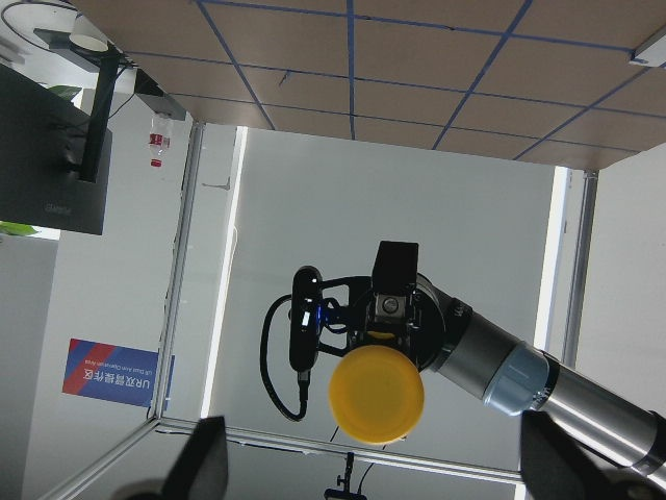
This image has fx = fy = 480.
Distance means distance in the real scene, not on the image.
Question: Pixel (436, 340) and pixel (498, 382): distance? Tell me briefly.
Answer: ~0.12m

Question: Pixel (419, 219) and pixel (477, 139): distance? Tell me briefly.
Answer: ~1.11m

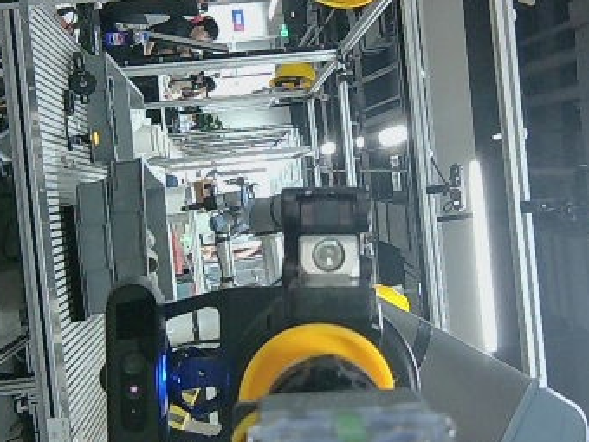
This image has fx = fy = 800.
Question: Pixel (63, 104) and pixel (77, 127): distance? Tell me briefly.
Answer: ~0.12m

Question: Pixel (123, 177) and pixel (321, 401): distance? Tell me briefly.
Answer: ~1.84m

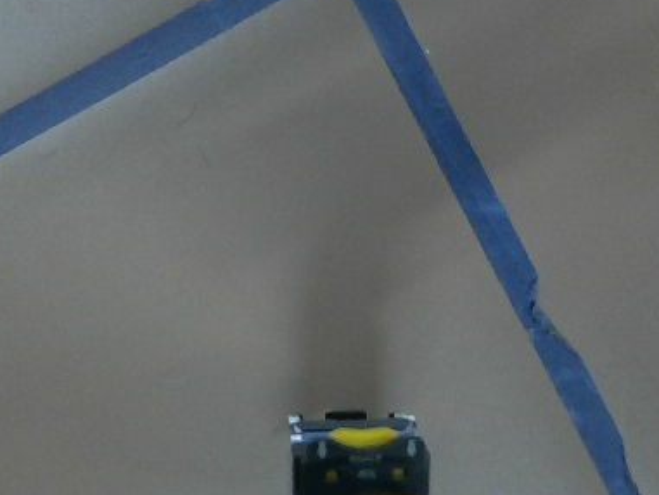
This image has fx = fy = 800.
Question: Pixel (9, 296) and pixel (308, 89): distance? Tell me briefly.
Answer: ~0.10m

Question: Pixel (118, 118) and pixel (232, 372): distance? Tell me briefly.
Answer: ~0.08m

